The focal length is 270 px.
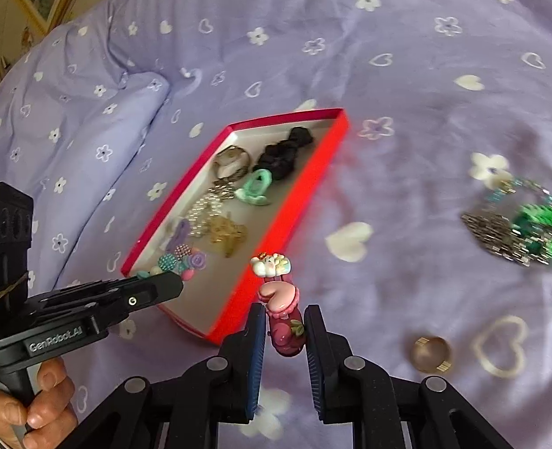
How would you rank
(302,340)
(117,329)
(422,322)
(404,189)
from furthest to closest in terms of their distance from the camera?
(117,329) → (404,189) → (422,322) → (302,340)

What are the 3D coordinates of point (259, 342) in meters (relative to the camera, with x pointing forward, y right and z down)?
(0.090, -0.006, 0.041)

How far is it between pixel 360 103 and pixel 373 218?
0.193 meters

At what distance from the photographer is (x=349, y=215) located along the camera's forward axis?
22.9 centimetres

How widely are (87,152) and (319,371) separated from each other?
72.0cm

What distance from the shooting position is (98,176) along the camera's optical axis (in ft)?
1.858

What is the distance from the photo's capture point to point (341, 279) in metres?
0.192

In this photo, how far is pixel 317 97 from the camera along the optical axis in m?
0.383

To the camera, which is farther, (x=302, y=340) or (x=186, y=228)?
(x=186, y=228)

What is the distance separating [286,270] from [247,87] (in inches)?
18.22

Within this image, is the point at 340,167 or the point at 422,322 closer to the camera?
the point at 422,322

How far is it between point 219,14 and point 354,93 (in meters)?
0.380

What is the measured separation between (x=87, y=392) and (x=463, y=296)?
39.6 centimetres

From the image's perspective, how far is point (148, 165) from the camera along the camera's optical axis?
556 millimetres

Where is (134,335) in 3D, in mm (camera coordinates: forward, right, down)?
(275, -170, 129)

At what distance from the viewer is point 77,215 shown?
0.530 metres

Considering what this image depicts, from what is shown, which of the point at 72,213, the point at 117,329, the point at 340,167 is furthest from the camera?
the point at 72,213

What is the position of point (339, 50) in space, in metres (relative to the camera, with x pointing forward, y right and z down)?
(0.393, 0.108, -0.302)

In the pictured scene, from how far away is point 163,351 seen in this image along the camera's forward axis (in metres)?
0.219

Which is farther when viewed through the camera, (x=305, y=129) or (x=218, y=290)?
(x=305, y=129)

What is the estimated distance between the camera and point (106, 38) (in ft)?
1.992

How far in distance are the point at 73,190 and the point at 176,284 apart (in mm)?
558

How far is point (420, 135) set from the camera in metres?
0.241
